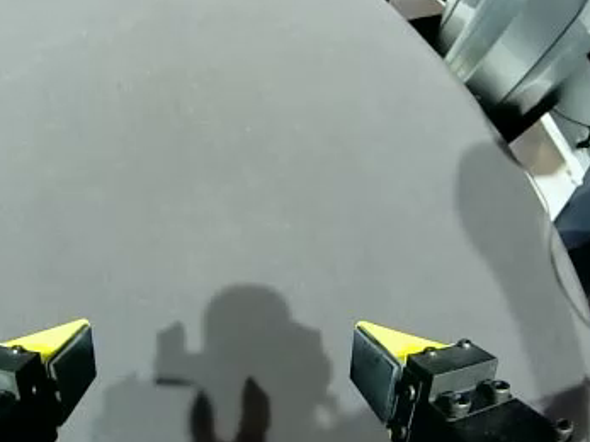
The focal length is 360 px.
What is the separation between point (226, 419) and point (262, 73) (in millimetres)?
335

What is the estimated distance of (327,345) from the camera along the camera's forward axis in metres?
0.287

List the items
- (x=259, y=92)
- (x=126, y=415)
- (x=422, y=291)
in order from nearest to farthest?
(x=126, y=415), (x=422, y=291), (x=259, y=92)

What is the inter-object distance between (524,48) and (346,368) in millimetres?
699

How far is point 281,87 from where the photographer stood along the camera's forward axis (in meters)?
0.361

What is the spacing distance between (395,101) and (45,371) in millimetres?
406

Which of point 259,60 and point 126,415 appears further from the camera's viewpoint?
point 259,60

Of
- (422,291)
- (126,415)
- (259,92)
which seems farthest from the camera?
(259,92)

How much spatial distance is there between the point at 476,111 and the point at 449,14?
0.479m

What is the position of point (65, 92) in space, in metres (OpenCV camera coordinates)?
(-0.241, -0.136, 0.308)

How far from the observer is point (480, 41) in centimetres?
61.5

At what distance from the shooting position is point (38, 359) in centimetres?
7.1

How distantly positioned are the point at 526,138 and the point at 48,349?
3.164 ft

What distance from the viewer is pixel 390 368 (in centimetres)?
9.3

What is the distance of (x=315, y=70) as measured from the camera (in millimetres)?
380

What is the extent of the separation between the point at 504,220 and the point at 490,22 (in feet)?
1.516

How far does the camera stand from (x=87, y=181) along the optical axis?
0.938ft

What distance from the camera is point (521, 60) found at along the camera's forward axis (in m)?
0.597

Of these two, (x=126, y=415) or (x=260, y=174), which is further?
(x=260, y=174)

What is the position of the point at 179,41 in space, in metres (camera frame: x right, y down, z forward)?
(-0.126, -0.204, 0.357)

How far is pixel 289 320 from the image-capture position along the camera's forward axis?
11.32 inches

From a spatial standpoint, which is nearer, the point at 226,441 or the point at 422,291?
the point at 226,441

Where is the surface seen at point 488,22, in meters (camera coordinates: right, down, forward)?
(0.410, -0.382, 0.570)
